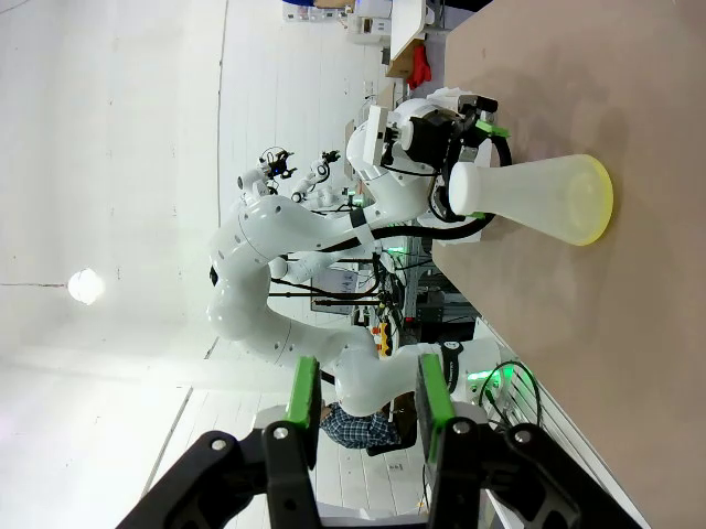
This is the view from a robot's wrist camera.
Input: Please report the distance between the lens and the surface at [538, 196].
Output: About 36.5 centimeters.
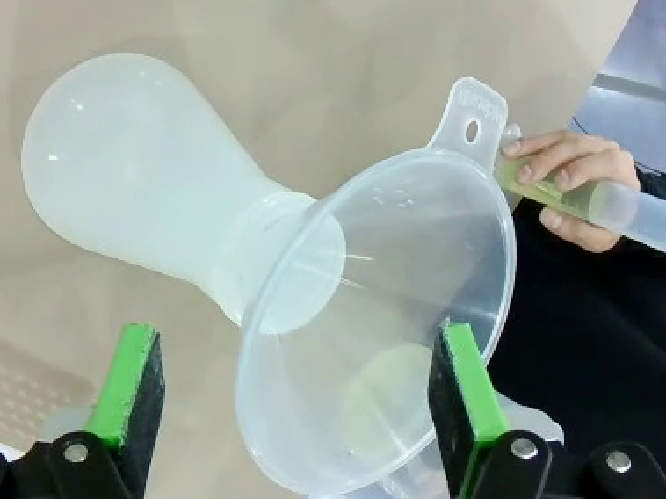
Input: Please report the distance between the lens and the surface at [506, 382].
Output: About 54.6 centimeters.
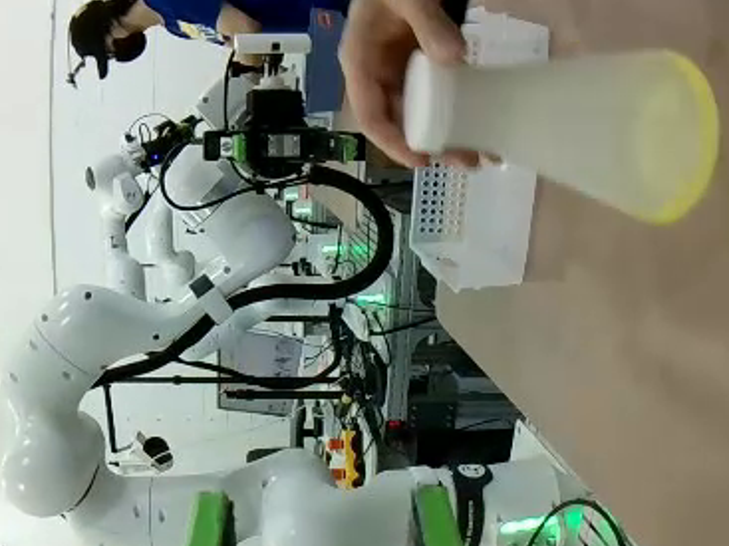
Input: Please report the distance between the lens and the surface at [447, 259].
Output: About 83.9 centimeters.
